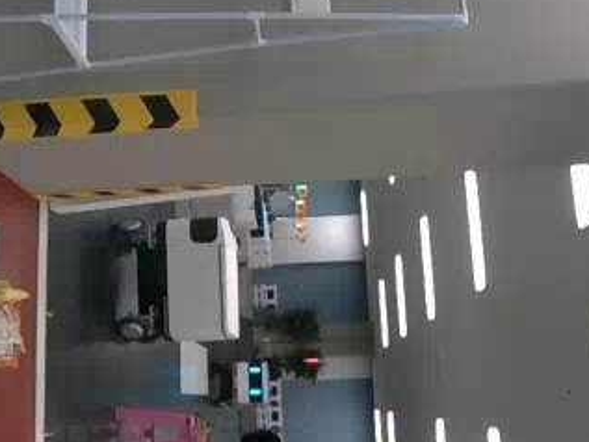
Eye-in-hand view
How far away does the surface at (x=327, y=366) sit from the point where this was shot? 9.03 metres
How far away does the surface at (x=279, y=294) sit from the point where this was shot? 9.17 metres
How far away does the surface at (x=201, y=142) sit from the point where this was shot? 2.47 metres
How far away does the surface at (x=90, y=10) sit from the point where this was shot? 2.35 metres
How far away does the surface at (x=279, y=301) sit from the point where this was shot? 9.16 metres
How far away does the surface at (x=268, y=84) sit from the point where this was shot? 2.26 metres
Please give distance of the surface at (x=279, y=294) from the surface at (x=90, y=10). 7.03 metres
